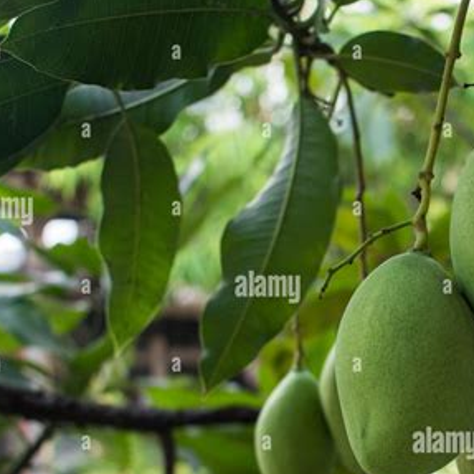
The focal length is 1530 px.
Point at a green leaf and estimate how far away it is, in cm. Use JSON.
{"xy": [274, 248], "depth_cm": 84.0}
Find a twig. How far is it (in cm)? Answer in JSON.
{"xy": [359, 174], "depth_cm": 81.8}
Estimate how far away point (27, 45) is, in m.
0.67
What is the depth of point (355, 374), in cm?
65.3
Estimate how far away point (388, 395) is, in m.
0.64
